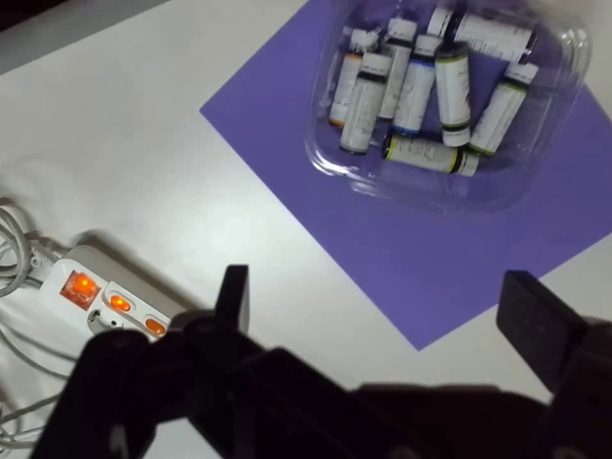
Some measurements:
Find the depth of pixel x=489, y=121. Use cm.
37.8 cm.
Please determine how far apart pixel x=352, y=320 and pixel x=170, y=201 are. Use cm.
22.4 cm.
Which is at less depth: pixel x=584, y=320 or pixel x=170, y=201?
Pixel x=584, y=320.
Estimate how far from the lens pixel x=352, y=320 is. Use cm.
49.4 cm.
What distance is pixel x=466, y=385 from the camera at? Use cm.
50.3 cm.
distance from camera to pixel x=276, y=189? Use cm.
44.8 cm.
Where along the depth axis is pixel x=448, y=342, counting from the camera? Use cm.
49.3 cm.
